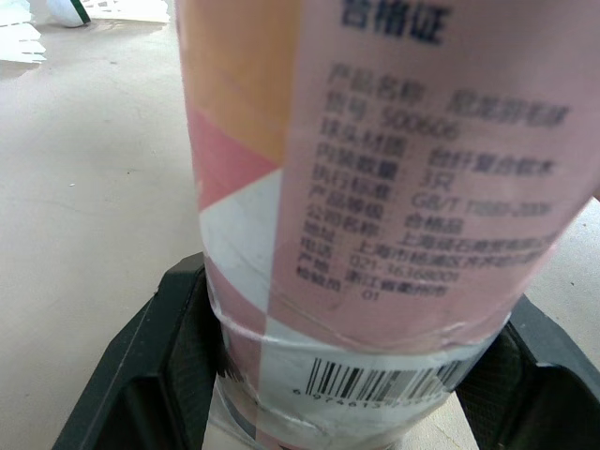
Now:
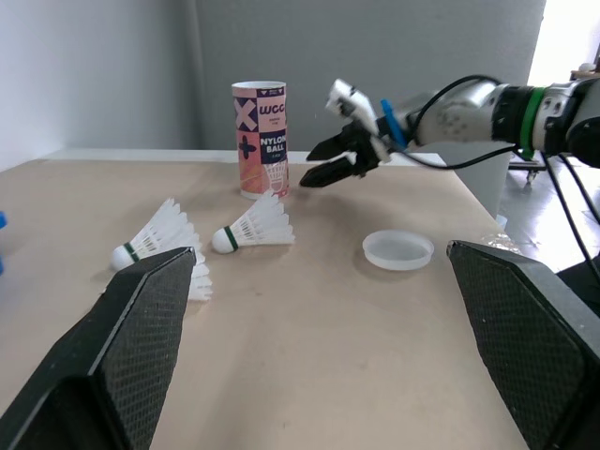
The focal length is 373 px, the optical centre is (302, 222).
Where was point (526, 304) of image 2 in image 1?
on the gripper
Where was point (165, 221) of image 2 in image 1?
out of view
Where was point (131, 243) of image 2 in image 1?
out of view
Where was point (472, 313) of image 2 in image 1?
on the gripper
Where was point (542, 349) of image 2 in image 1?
on the gripper
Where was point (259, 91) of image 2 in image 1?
out of view
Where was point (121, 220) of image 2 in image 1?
out of view
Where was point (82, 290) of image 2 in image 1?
out of view
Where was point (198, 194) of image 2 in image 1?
out of view
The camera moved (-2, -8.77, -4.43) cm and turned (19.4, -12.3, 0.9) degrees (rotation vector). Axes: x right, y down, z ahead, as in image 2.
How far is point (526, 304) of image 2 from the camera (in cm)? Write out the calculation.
Same point in image 1: it moves with the camera, so can't triangulate
Depth ≈ 6.9 cm
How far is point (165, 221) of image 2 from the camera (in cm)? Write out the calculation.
Same point in image 1: out of view, so can't triangulate
Depth ≈ 36.9 cm
